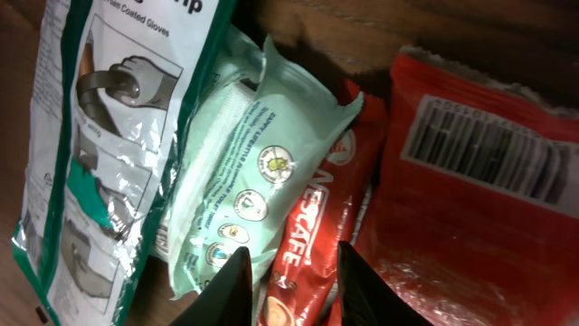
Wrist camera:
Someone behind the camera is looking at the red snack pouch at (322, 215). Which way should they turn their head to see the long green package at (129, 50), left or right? left
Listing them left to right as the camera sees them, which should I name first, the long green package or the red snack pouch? the long green package
